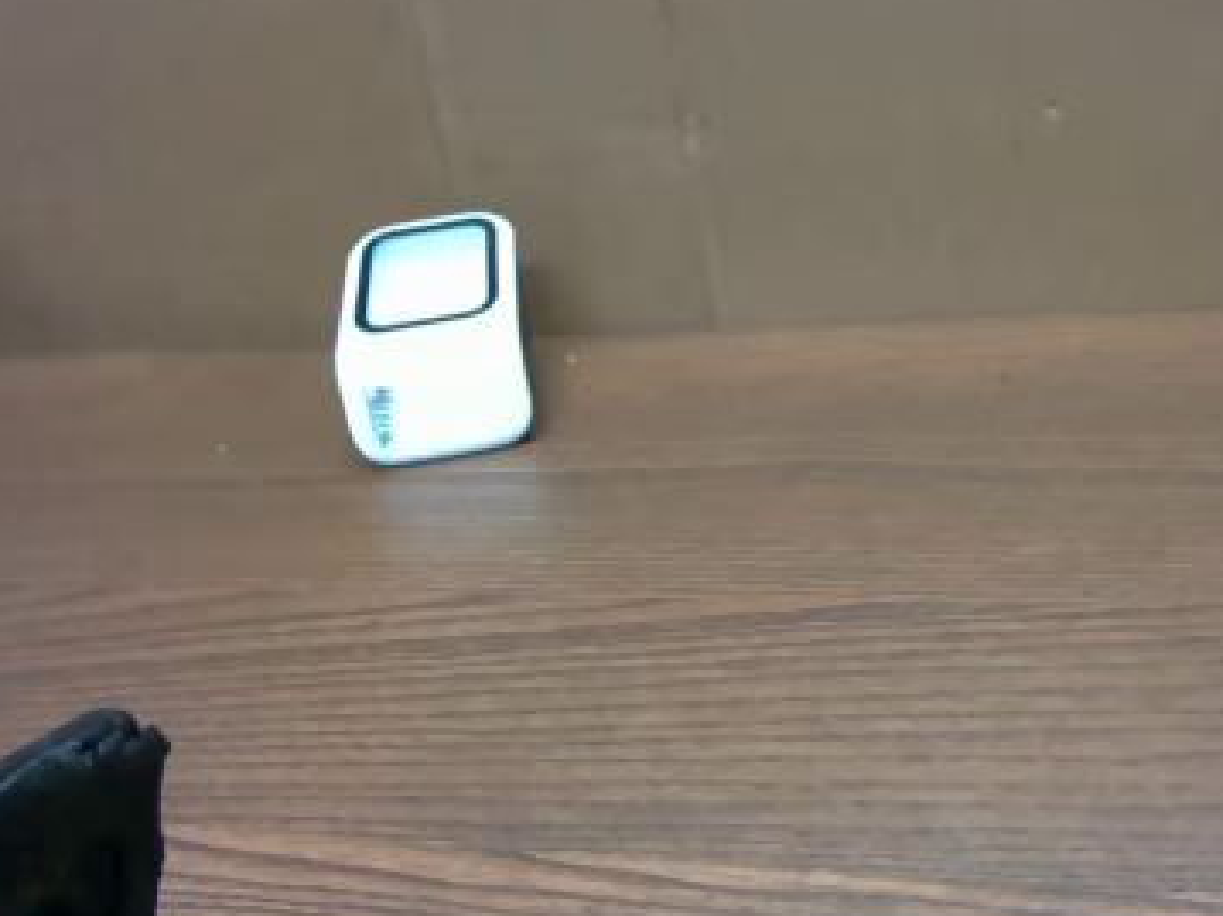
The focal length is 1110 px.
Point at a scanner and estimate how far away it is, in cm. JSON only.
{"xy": [432, 343], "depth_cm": 53.6}
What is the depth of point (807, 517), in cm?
46.6
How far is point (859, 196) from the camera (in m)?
0.610
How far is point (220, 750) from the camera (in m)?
0.381
